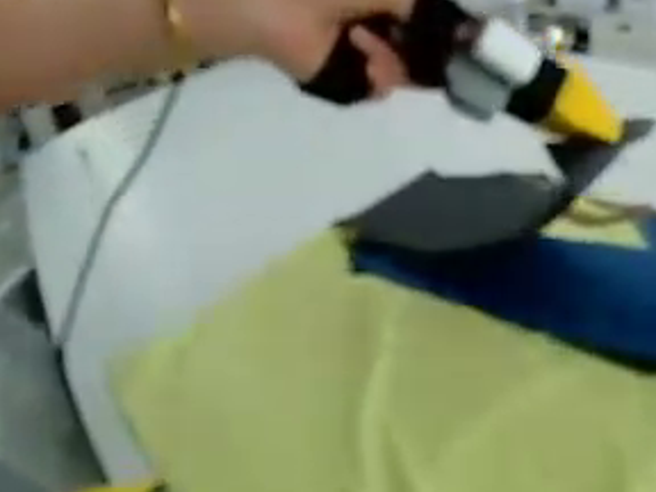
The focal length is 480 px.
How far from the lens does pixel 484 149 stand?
57.0 centimetres

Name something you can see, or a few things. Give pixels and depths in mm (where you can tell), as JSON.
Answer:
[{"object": "blue band", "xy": [559, 290]}, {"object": "shirt", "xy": [433, 438], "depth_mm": 239}]

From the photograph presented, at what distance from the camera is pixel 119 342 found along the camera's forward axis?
1.260 ft

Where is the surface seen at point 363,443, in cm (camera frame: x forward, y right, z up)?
(24.9, 1.7, -10.9)

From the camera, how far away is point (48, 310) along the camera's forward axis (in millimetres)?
464

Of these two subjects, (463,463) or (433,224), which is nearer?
(463,463)

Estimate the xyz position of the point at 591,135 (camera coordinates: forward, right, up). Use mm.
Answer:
(225, 139, 62)

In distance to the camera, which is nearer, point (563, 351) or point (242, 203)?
point (563, 351)

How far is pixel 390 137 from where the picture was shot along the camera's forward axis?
66.3cm

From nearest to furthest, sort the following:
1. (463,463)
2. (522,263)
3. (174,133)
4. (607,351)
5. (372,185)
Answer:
(463,463) < (607,351) < (522,263) < (372,185) < (174,133)

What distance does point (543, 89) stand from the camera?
213 mm

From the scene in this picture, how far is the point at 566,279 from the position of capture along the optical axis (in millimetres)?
319

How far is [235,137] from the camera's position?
0.824 metres

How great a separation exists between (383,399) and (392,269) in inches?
5.15

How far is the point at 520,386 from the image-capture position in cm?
25.4

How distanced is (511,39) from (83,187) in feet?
2.715

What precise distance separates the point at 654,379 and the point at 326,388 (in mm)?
202

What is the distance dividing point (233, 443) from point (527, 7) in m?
2.676
